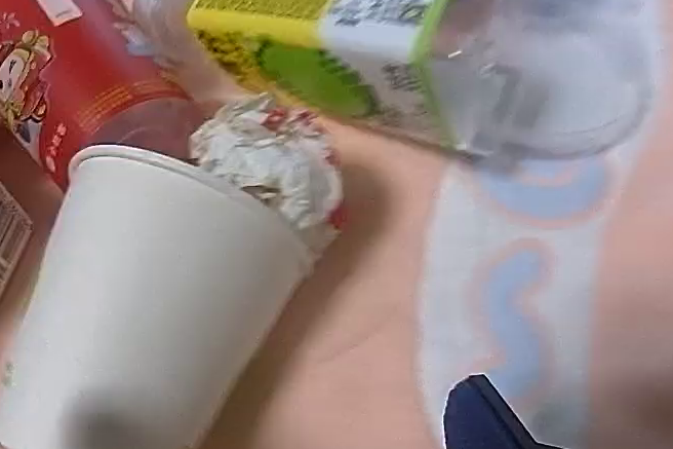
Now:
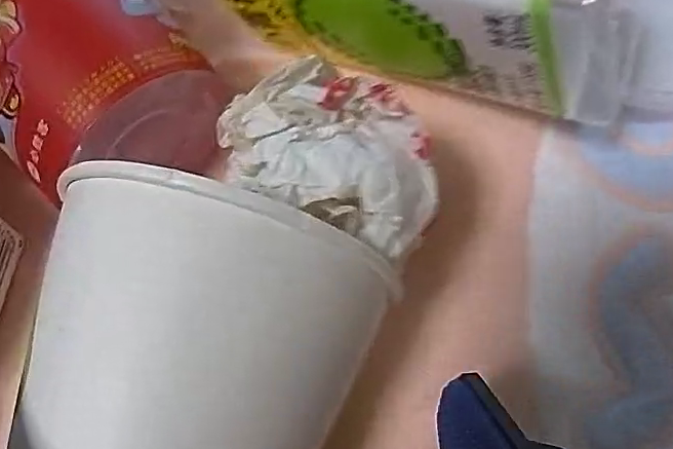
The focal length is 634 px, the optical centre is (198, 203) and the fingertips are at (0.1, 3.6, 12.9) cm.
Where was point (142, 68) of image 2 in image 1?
[138, 92]
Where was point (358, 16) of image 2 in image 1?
[305, 68]
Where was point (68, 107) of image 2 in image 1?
[81, 115]
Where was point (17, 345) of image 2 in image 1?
[21, 299]
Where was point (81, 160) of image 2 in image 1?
[89, 147]
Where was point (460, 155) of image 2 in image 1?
[373, 175]
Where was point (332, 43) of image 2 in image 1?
[285, 88]
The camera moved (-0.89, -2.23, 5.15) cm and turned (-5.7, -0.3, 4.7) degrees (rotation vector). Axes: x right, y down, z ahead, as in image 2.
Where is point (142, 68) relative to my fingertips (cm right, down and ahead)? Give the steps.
In image 1: (138, 92)
Lens distortion: small
Without the rotation = (138, 92) rotated by (5.7, 0.3, -4.7) degrees = (128, 31)
Parallax in y = 31 − 68 = -37 px
Pixels from centre = 31 − 203 = -172 px
Depth = (focal length × move down − pixels from centre × move ahead) / parallax = (634 × (-2.23) − (-172) × 5.15) / (-37) = (-1413.82 − (-885.8)) / (-37) = -528.02 / (-37) = 14.3 cm
Right of the camera = (x − centre x) × depth / focal length = (142 − 198) × 14.3 / 634 = -1.3 cm
Down from the camera = (y − centre y) × depth / focal length = (68 − 203) × 14.3 / 634 = -3.0 cm
From the fingertips = (right, down, depth) − fingertips = (-1.3, -3.0, 14.3) − (0.1, 3.6, 12.9) = (-1.4, -6.6, 1.4) cm
Between the fingers? no
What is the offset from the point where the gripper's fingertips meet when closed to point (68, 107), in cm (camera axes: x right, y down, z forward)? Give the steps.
In image 1: (81, 115)
Lens distortion: small
Without the rotation = (81, 115) rotated by (5.7, 0.3, -4.7) degrees = (73, 60)
Parallax in y = 60 − 107 = -47 px
Pixels from centre = 60 − 203 = -143 px
Depth = (focal length × move down − pixels from centre × move ahead) / parallax = (634 × (-2.23) − (-143) × 5.15) / (-47) = (-1413.82 − (-736.45)) / (-47) = -677.37 / (-47) = 14.4 cm
Right of the camera = (x − centre x) × depth / focal length = (68 − 198) × 14.4 / 634 = -3.0 cm
Down from the camera = (y − centre y) × depth / focal length = (107 − 203) × 14.4 / 634 = -2.2 cm
From the fingertips = (right, down, depth) − fingertips = (-3.0, -2.2, 14.4) − (0.1, 3.6, 12.9) = (-3.1, -5.8, 1.5) cm
Between the fingers? no
